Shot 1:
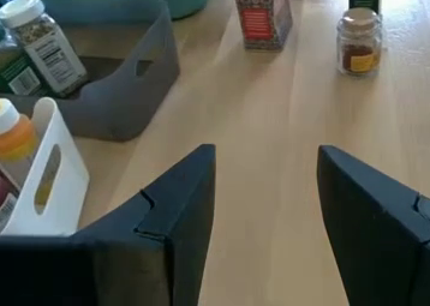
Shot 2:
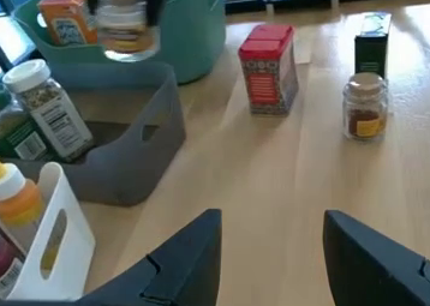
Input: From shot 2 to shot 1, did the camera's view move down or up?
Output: down
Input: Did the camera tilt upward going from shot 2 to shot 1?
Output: no
